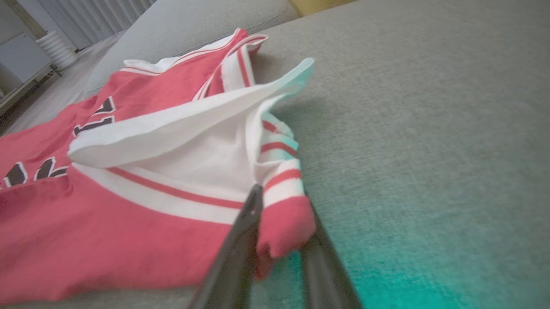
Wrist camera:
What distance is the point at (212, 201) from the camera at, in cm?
10 cm
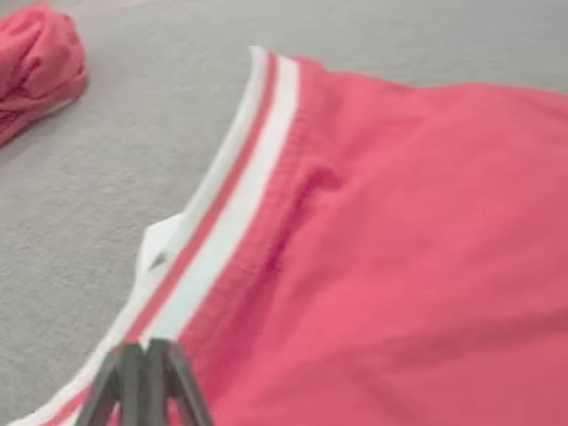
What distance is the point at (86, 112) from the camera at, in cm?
32 cm
